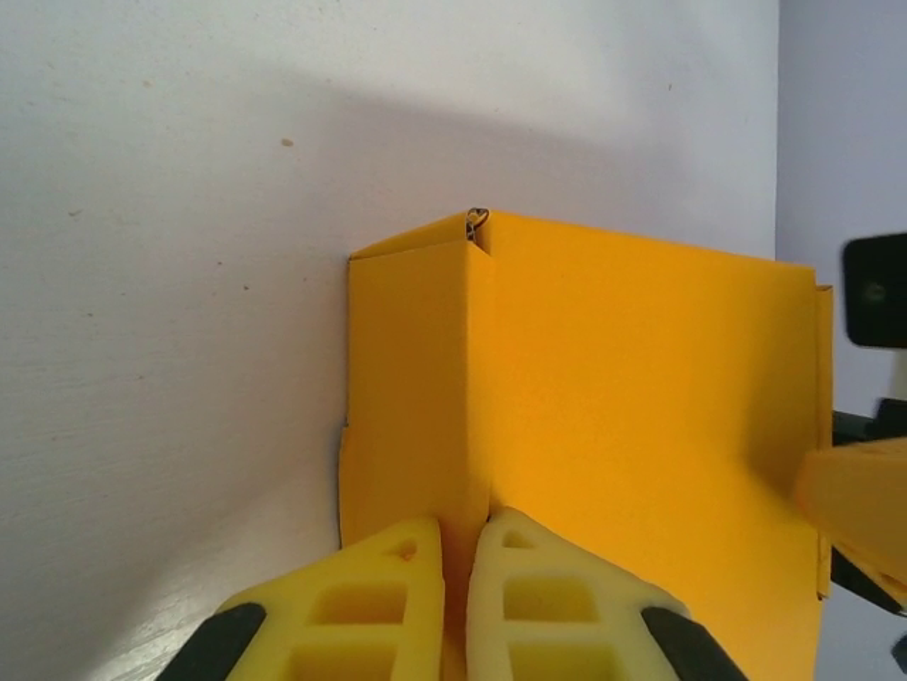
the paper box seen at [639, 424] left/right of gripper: Right.
